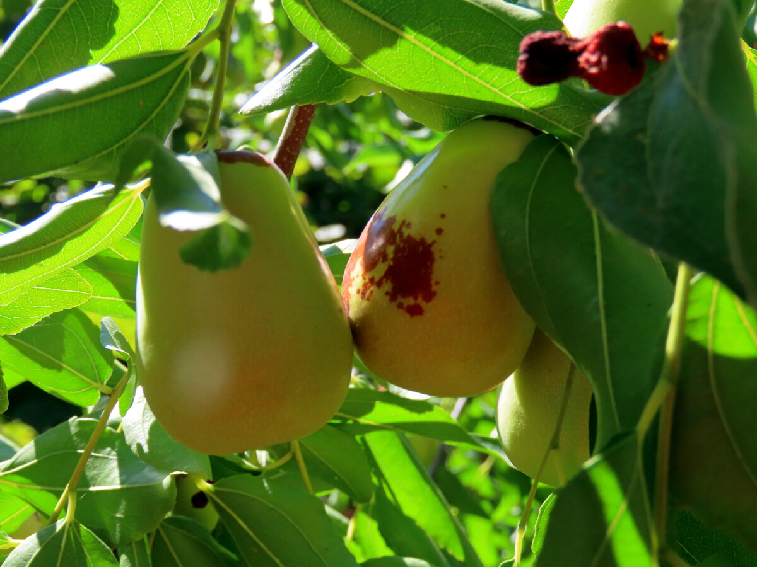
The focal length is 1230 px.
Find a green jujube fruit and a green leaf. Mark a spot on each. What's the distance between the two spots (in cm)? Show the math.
Green jujube fruit: at (241, 324), depth ≈ 16.5 cm
Green leaf: at (582, 281), depth ≈ 16.0 cm
Difference in the image plane ≈ 4.5 cm
Depth difference = 16.5 - 16.0 = 0.5 cm
Distance = √(difference in the image plane² + depth difference²) = √(4.5² + 0.5²) = 4.5 cm
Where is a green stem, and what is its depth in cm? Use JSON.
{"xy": [669, 350], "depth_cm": 14.6}
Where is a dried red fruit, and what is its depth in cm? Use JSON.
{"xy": [590, 58], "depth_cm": 14.8}
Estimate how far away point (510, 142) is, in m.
0.18
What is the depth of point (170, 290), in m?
0.17
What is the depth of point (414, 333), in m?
0.18
